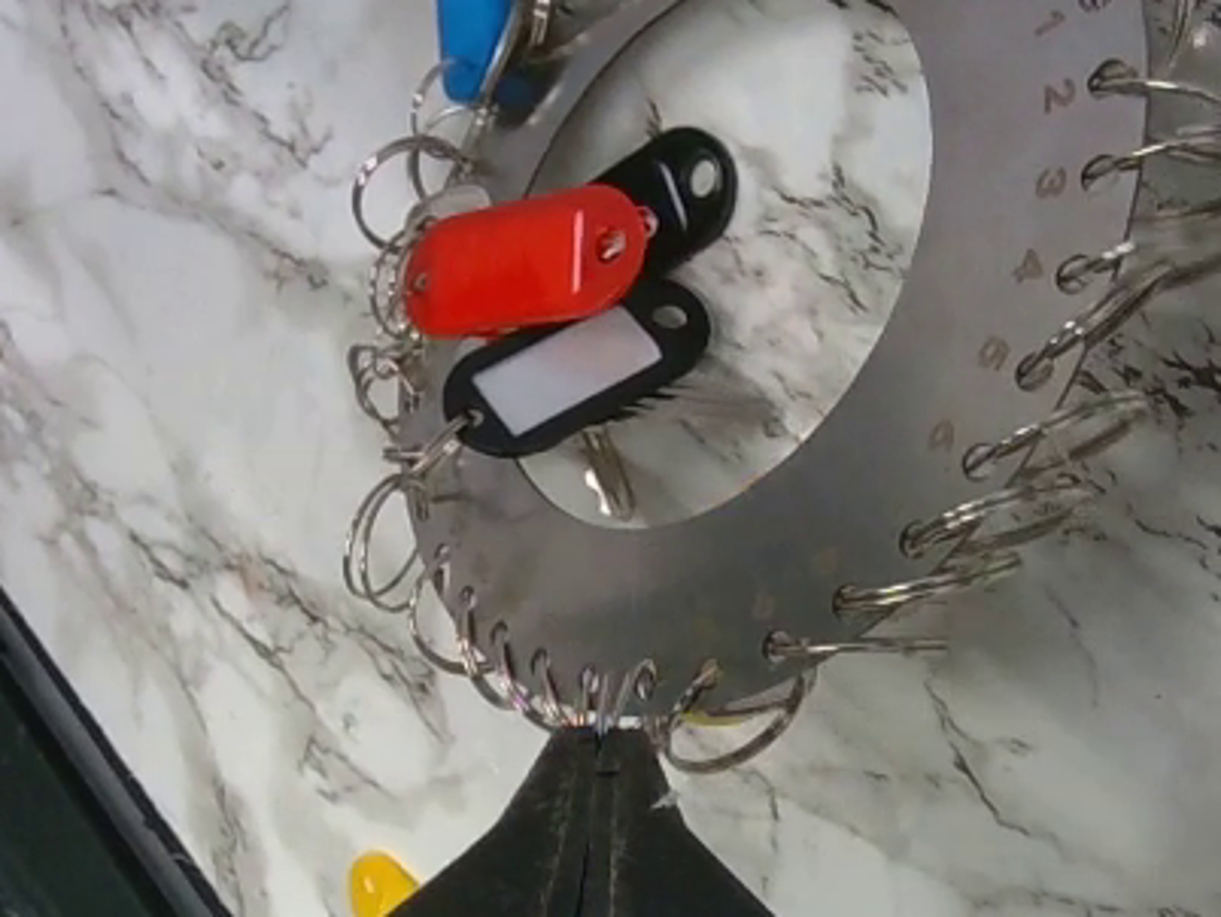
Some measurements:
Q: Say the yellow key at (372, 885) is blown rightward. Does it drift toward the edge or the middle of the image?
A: the middle
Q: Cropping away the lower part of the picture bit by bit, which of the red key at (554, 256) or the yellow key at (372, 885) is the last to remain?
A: the red key
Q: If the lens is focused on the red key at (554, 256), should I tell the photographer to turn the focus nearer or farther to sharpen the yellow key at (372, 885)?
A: farther
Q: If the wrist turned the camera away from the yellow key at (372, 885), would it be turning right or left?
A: right
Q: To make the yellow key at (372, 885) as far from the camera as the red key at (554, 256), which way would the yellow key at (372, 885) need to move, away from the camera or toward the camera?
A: toward the camera
